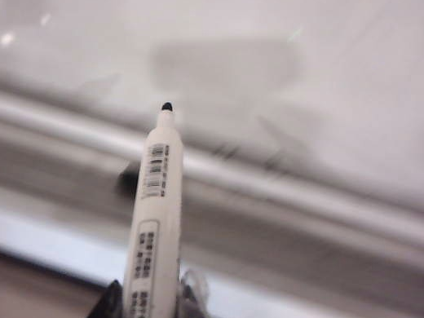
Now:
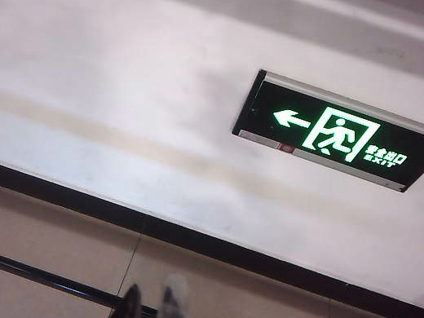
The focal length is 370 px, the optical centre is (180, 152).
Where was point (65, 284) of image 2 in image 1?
out of view
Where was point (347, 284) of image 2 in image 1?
out of view
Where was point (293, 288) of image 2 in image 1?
out of view
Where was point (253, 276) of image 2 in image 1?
out of view
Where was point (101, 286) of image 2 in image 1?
out of view
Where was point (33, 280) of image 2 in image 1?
out of view
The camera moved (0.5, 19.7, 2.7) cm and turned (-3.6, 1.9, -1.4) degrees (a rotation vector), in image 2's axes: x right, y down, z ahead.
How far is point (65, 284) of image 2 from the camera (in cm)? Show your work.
Same point in image 1: out of view, so can't triangulate
Depth ≈ 102.2 cm
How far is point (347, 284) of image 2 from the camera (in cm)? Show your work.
Same point in image 1: out of view, so can't triangulate
Depth ≈ 109.2 cm
